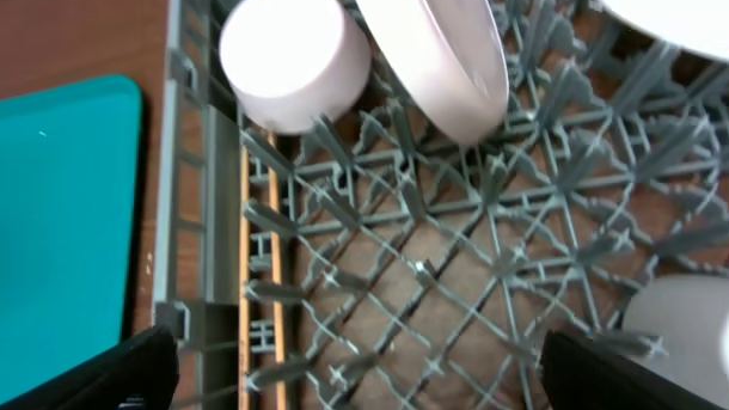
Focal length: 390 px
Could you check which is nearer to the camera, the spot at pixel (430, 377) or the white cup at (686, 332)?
The white cup at (686, 332).
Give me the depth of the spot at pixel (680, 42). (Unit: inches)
8.5 inches.
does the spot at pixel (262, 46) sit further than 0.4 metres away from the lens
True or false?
False.
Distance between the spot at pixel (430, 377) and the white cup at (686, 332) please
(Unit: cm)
15.8 centimetres.
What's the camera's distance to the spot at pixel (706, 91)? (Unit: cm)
27.1 centimetres.
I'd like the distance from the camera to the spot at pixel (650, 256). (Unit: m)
0.268 metres.
